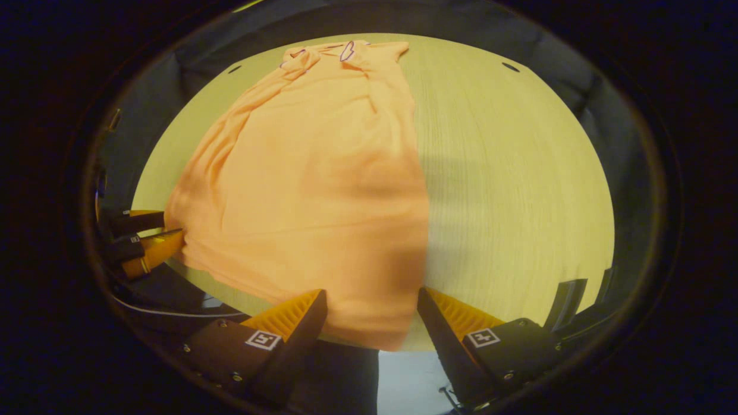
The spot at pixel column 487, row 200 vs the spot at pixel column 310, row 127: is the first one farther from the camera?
nope
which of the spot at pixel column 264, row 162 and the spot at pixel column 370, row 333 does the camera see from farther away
the spot at pixel column 264, row 162
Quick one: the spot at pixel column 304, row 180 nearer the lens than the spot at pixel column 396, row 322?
nope
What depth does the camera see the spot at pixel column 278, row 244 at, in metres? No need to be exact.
0.14 metres
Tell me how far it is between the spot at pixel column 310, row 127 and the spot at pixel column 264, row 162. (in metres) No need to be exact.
0.06 metres
